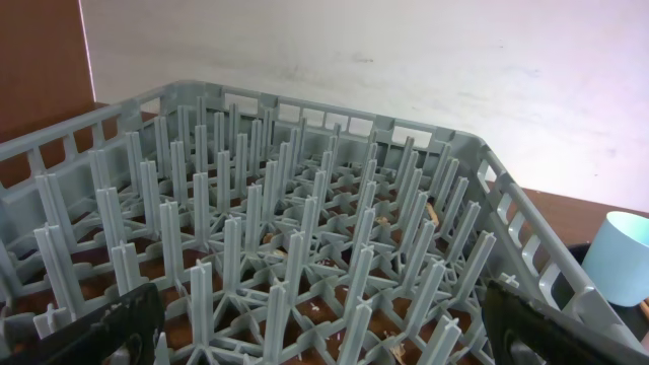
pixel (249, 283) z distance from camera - 0.298 m
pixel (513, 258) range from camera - 0.323 m
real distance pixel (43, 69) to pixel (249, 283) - 0.545 m
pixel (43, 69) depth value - 0.541 m
